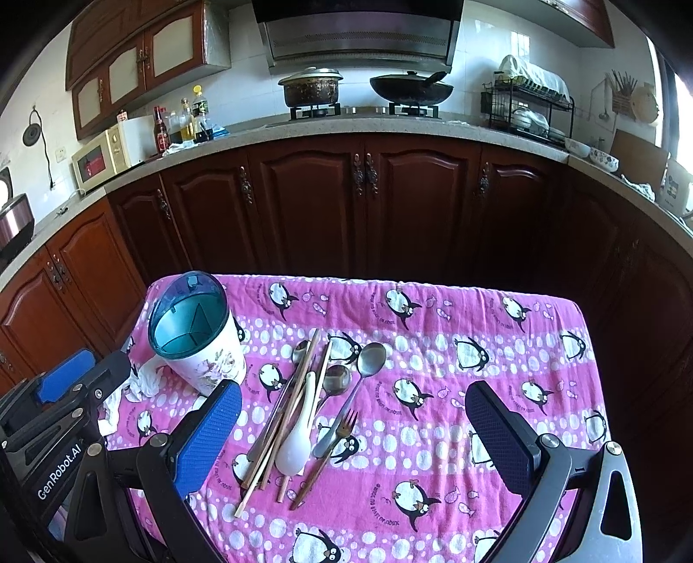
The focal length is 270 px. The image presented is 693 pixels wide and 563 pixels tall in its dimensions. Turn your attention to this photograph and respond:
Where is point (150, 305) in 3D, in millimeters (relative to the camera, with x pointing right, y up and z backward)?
(-428, 6, -459)

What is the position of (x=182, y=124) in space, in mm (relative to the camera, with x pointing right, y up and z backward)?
(-798, 878, -869)

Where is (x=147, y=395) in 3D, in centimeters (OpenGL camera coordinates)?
(-32.0, -13.9, -31.9)

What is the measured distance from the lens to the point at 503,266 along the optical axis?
101.6cm

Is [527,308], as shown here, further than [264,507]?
Yes

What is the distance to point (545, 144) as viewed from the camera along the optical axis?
2.146 ft

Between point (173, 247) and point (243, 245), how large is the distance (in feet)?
1.21

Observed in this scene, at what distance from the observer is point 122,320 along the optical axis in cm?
100.1

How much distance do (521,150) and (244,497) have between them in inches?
45.49

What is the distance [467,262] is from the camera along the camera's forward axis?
40.24 inches

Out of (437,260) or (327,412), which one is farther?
(437,260)

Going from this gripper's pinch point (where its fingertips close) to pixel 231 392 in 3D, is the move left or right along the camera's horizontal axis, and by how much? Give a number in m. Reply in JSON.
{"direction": "left", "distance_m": 0.049}

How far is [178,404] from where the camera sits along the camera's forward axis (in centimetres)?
32.4

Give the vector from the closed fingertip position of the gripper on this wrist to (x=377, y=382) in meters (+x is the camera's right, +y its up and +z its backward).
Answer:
(0.037, -0.065, -0.225)

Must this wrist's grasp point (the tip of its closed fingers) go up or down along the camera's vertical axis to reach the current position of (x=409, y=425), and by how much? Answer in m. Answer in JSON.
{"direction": "down", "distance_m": 0.109}

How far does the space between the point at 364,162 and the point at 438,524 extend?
0.92 meters

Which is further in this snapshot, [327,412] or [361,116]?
[361,116]

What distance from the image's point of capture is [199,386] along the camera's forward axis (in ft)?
1.03

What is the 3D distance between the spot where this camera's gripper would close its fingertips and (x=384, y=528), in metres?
0.21

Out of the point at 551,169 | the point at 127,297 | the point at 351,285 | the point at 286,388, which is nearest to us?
the point at 286,388

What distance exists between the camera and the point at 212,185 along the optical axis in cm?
83.1

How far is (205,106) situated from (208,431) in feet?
4.17

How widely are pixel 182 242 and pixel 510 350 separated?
122.9 centimetres

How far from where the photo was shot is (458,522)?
0.20m

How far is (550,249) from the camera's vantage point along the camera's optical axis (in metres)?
0.89

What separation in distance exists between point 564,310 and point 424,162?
0.65 m

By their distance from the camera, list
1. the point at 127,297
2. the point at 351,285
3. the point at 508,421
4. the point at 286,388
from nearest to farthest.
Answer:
1. the point at 508,421
2. the point at 286,388
3. the point at 351,285
4. the point at 127,297
